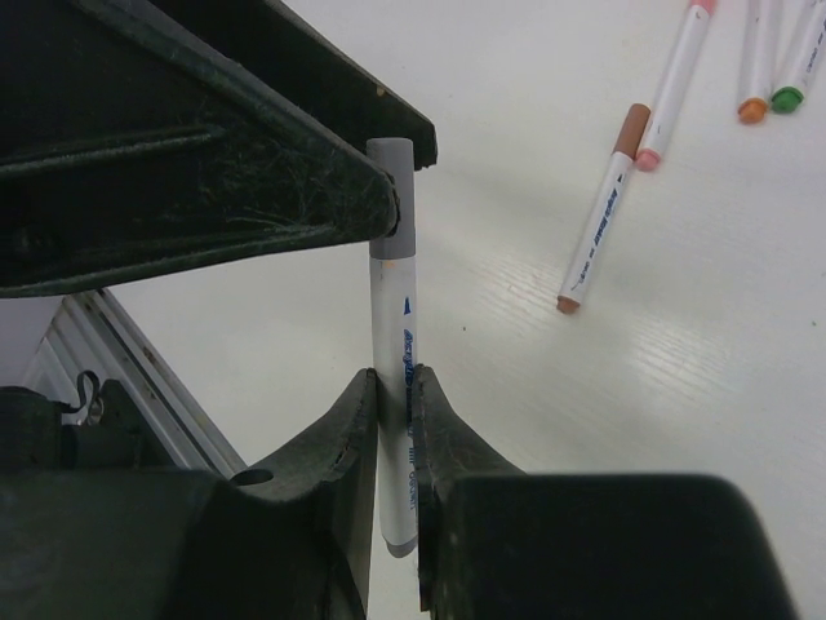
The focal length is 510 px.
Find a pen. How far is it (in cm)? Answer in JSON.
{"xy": [572, 293], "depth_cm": 27.3}
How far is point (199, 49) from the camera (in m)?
0.088
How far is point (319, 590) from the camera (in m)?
0.061
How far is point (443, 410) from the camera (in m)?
0.106
